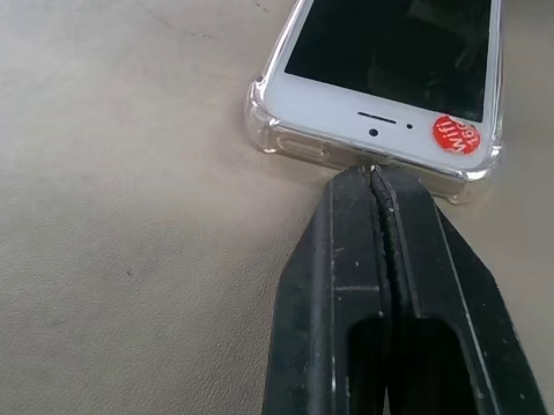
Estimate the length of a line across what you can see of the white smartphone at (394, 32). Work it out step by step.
True size ≈ 5.9 cm
Endpoints: (294, 6), (501, 60)
Size in pixels = √((501 − 294)² + (60 − 6)²) = 214 px
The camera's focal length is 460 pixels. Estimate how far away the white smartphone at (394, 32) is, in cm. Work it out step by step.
Depth = focal length × true size / size in pixels = 460 × 5.9 / 214 = 12.7 cm
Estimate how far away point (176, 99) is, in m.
0.114
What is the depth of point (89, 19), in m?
0.127
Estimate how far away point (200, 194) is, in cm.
10.1
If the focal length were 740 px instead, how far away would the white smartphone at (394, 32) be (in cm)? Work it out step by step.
Depth = focal length × true size / size in pixels = 740 × 5.9 / 214 = 20.4 cm
